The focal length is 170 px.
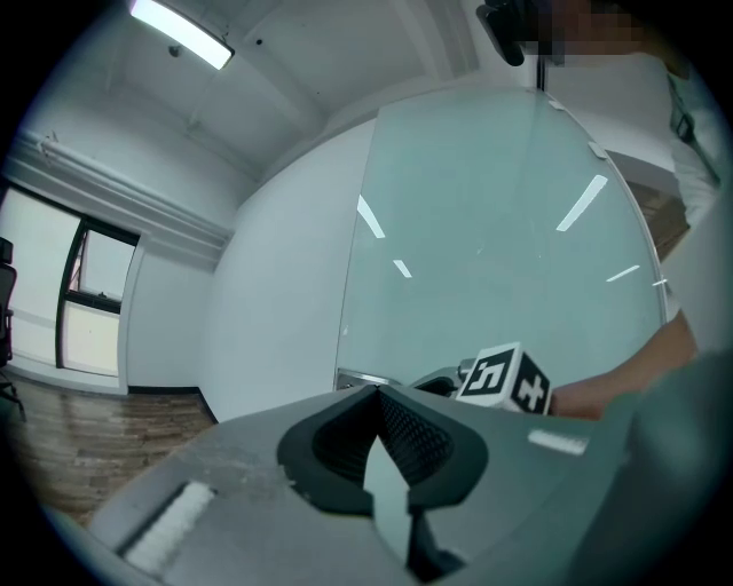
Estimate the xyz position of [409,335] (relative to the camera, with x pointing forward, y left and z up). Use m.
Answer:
(0.364, -0.087, -0.089)

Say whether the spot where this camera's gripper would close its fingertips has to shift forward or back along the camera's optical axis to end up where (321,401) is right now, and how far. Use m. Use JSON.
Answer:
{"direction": "back", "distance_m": 0.028}

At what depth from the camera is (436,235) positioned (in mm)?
382

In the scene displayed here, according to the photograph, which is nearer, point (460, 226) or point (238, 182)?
point (460, 226)

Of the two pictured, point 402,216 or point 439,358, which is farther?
point 402,216

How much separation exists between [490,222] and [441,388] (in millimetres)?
355

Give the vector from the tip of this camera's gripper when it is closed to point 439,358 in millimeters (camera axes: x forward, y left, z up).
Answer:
(211, -132, -75)

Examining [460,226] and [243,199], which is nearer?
[460,226]

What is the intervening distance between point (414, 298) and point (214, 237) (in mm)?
2399

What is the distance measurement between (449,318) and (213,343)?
1849 millimetres

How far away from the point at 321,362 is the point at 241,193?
265.9 cm

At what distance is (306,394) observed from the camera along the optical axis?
0.496 metres

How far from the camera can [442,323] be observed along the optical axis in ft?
1.096

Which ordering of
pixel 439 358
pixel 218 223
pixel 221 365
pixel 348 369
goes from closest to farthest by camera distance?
1. pixel 439 358
2. pixel 348 369
3. pixel 221 365
4. pixel 218 223

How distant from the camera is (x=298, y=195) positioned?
0.889 metres

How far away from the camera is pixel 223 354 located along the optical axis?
3.353 feet

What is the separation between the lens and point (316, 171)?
2.856 feet

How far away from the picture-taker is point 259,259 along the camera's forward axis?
934 mm

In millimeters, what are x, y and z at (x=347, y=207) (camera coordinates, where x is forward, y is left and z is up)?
(599, 80, 324)

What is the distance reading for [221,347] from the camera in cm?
106.9

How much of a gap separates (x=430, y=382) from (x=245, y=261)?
1.343 m

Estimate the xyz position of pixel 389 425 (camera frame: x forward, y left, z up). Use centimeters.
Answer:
(8.7, -1.2, -7.6)

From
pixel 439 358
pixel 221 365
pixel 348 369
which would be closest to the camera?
pixel 439 358

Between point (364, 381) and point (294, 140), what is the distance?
8.772 feet

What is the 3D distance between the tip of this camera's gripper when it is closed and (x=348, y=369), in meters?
0.349

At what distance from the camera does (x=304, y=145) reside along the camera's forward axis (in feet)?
4.980

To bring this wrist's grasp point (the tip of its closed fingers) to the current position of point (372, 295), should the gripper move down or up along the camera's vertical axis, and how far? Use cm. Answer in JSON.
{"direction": "up", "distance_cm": 5.1}
